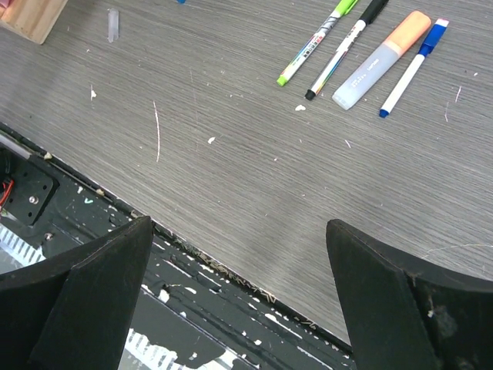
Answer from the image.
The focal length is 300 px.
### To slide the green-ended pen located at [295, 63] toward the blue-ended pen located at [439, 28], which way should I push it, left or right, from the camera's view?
Right.

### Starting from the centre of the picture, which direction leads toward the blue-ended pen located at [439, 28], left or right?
Right.

